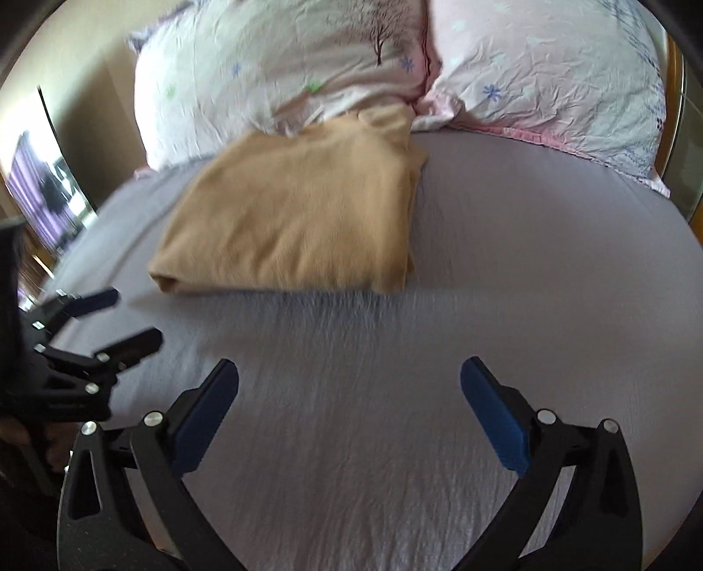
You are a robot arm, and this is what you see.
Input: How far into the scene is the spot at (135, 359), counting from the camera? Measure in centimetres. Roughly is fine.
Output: 12 cm
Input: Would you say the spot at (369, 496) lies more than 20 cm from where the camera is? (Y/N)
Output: N
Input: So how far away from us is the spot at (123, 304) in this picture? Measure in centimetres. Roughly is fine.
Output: 18 cm
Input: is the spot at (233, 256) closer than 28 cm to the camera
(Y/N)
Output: Y
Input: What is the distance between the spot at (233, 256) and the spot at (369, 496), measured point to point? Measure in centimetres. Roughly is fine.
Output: 14 cm
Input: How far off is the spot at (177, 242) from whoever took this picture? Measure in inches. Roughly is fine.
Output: 7 in
